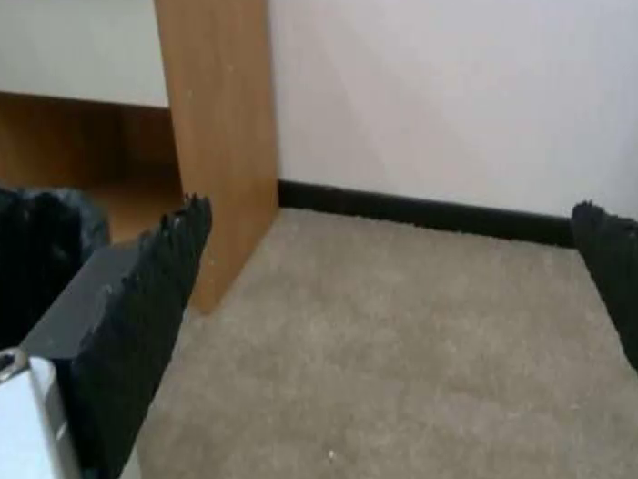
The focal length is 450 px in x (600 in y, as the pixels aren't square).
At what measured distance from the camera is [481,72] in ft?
2.628

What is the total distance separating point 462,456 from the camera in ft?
1.829

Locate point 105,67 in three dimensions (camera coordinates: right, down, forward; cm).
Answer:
(-30.9, -18.8, 66.2)

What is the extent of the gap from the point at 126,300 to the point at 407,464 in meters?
0.533

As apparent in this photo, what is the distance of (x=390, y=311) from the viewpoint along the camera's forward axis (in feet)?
2.498

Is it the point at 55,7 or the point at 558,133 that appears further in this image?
the point at 558,133

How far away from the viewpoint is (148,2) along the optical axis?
60.1cm

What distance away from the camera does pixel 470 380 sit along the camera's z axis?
644mm

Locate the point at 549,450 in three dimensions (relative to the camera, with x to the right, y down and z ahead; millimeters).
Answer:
(298, 205, 554)

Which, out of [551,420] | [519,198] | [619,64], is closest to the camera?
[551,420]

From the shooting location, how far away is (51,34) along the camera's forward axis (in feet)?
2.193

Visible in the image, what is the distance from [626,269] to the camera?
0.098 meters

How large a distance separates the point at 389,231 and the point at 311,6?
380 mm

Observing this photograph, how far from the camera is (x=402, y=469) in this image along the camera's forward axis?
21.74 inches

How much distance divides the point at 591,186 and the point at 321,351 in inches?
22.40

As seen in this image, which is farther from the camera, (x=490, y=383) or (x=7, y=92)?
(x=7, y=92)

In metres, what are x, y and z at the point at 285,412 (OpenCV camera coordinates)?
(-0.045, 0.179, 0.628)

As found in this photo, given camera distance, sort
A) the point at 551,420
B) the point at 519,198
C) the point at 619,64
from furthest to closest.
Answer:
the point at 519,198 > the point at 619,64 > the point at 551,420

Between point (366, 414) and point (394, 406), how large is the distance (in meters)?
0.041

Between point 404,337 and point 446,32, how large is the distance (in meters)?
0.429

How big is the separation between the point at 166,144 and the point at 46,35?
38.5cm

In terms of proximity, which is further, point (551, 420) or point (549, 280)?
point (549, 280)

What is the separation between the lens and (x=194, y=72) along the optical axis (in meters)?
0.687
